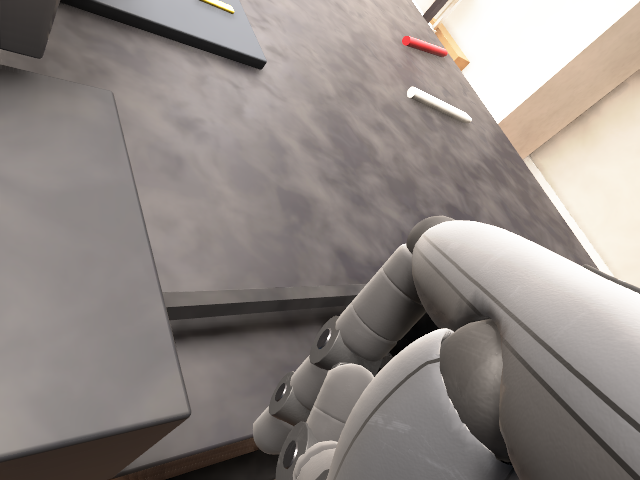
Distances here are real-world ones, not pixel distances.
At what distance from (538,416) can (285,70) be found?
1.619ft

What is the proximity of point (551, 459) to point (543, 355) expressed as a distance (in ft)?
0.046

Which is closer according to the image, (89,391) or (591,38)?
(89,391)

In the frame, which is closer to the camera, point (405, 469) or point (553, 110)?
point (405, 469)

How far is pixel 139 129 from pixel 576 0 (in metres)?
3.054

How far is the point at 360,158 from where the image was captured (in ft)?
1.640

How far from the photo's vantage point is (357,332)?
0.143 meters

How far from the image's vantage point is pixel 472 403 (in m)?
0.079

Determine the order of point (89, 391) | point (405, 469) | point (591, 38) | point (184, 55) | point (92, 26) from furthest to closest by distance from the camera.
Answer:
point (591, 38), point (184, 55), point (92, 26), point (89, 391), point (405, 469)

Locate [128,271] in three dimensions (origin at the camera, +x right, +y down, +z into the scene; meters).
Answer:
(-0.068, 0.011, 0.171)

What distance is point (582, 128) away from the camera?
131.50 inches

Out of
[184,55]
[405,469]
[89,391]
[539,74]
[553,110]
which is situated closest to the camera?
[405,469]

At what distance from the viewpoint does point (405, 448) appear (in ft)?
0.272

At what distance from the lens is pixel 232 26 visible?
18.47 inches

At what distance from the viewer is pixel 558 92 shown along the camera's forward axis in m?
2.912

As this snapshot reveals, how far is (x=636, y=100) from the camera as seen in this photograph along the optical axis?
122.37 inches

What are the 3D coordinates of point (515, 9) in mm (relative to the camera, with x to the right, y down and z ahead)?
(1180, -1392, 2911)

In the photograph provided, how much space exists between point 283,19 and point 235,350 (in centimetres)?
45.1

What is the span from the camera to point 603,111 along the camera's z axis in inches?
127.85

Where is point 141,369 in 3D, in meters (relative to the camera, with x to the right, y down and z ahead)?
(-0.057, 0.041, 0.154)

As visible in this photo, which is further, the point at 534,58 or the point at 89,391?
the point at 534,58

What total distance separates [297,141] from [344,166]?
0.055 meters

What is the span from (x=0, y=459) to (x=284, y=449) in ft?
0.237
